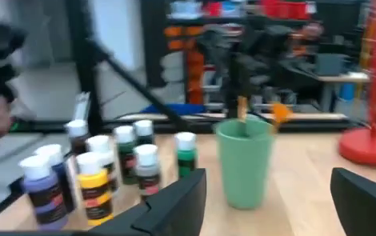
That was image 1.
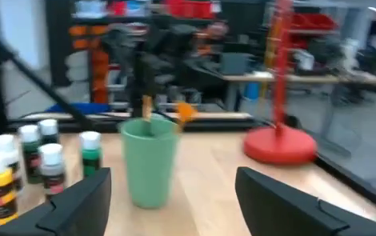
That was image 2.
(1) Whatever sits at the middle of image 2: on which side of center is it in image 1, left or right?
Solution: Right.
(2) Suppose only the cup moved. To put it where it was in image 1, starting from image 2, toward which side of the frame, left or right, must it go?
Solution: Right.
